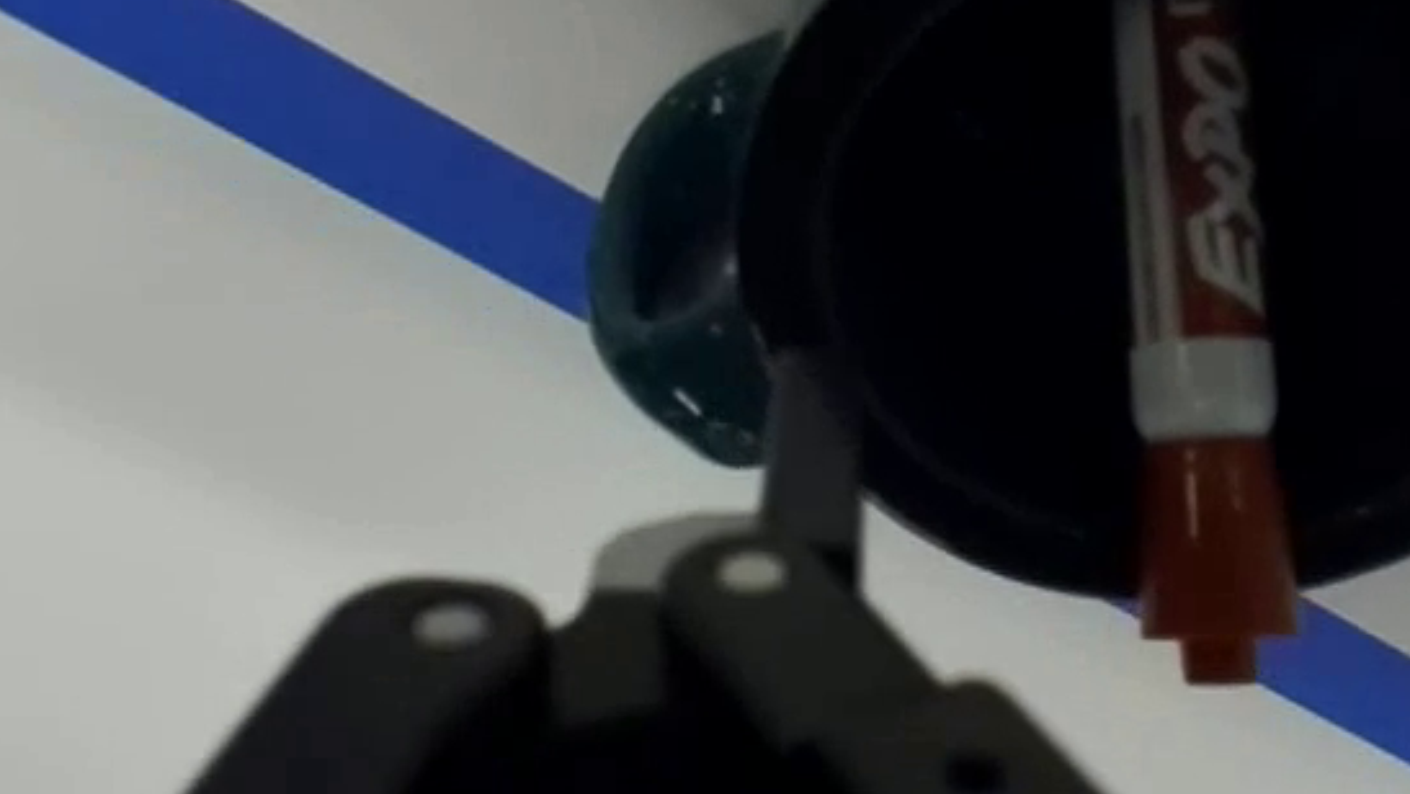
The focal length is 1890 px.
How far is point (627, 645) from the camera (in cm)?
12.3
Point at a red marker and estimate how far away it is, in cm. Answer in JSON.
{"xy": [1205, 393], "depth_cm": 22.1}
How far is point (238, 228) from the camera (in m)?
0.321
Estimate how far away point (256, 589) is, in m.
0.374
